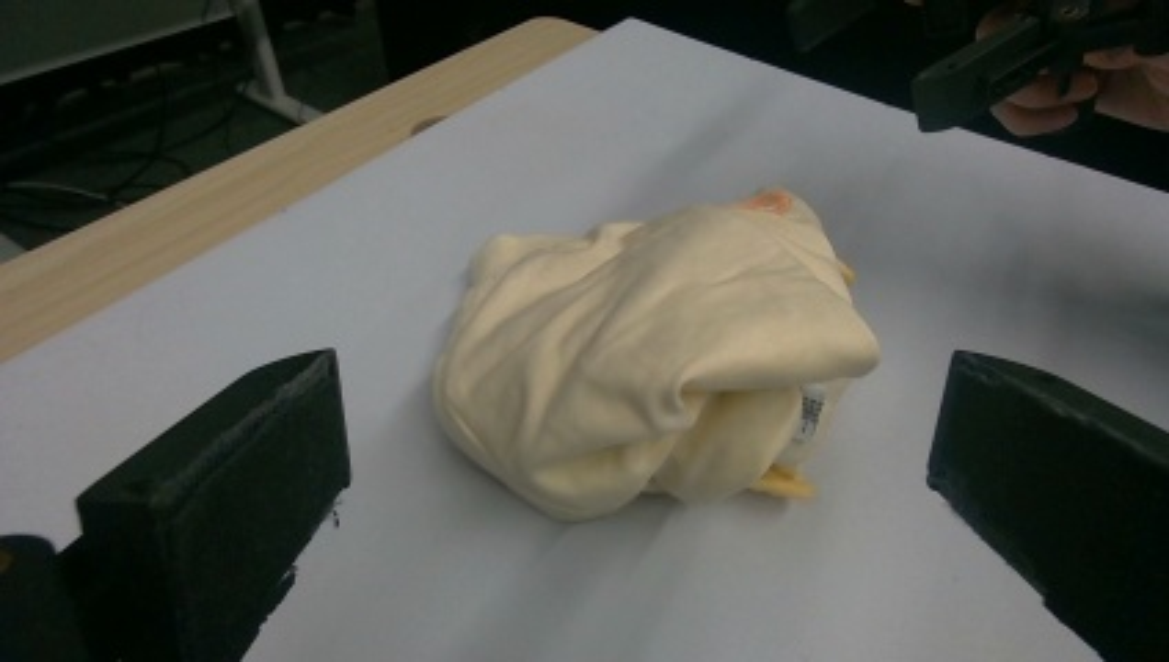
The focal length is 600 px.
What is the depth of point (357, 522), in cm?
22.1
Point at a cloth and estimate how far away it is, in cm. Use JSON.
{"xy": [649, 365], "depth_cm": 16.3}
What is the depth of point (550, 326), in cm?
20.1
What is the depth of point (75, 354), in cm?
26.1
